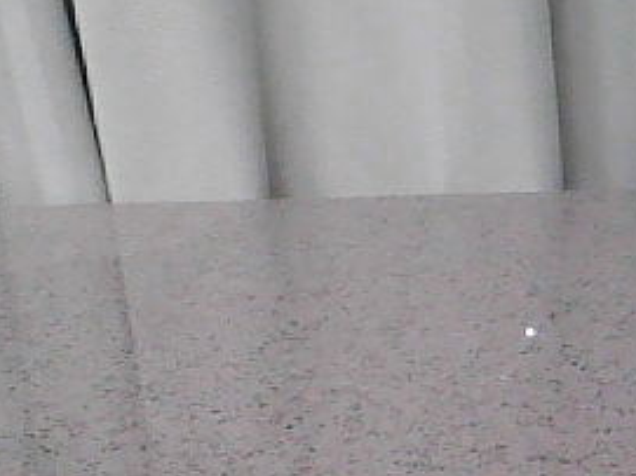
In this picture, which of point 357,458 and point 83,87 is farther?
point 83,87

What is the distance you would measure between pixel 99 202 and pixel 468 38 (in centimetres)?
23.7

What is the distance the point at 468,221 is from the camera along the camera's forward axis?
0.578 metres

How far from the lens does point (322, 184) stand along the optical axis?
67.7cm

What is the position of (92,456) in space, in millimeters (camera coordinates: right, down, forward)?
(-72, 70, 372)

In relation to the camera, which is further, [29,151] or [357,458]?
[29,151]

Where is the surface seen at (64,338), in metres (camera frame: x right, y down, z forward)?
(-0.103, 0.042, 0.475)

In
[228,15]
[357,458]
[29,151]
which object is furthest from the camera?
[29,151]

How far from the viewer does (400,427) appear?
367mm

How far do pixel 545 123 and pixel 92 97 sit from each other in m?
0.255

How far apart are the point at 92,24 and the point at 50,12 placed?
2.8 cm

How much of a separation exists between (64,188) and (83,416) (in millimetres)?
309

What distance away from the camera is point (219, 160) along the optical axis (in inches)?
26.06

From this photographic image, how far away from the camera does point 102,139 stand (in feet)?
2.210

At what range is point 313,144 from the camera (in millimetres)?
673

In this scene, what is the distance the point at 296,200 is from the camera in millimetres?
648

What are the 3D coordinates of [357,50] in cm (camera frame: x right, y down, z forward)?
(2.3, -10.4, 64.9)

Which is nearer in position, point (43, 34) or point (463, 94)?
point (463, 94)

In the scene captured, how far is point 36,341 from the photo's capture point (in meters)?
0.476

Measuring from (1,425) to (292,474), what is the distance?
11.6cm

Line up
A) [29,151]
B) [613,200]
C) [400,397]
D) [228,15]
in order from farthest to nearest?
[29,151] > [228,15] > [613,200] > [400,397]

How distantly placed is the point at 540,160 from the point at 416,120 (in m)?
0.072

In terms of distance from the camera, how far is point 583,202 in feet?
1.936
